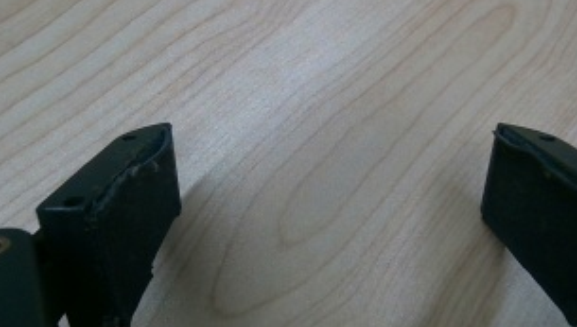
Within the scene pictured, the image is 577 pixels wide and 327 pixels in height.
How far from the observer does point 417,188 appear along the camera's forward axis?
10.3 centimetres

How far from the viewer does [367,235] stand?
0.322 feet

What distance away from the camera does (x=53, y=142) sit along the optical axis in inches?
4.38

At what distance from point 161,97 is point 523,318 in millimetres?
106

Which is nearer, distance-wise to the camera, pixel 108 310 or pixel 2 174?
pixel 108 310

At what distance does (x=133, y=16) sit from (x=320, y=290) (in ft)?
0.328

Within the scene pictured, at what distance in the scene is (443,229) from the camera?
98 mm

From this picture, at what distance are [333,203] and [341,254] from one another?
0.013 m

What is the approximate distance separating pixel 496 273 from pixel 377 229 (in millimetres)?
29

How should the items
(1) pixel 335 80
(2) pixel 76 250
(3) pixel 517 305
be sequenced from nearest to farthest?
(2) pixel 76 250 < (3) pixel 517 305 < (1) pixel 335 80

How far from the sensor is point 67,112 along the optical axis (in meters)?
0.115

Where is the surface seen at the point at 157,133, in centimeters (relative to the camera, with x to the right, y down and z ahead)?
(-2.7, -0.6, 8.5)

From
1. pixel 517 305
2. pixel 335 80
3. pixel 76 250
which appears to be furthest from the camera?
pixel 335 80

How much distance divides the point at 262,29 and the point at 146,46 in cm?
3.5

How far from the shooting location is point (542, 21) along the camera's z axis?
0.124m

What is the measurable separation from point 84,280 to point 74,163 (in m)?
0.053

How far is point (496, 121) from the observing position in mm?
110

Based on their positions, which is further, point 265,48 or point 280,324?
point 265,48

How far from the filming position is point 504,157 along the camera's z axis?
0.264ft

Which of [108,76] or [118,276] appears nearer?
[118,276]

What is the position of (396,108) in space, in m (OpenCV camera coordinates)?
(0.030, -0.015, 0.113)

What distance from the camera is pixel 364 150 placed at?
4.24 inches

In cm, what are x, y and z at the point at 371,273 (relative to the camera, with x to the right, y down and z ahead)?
(1.9, 2.5, 9.5)
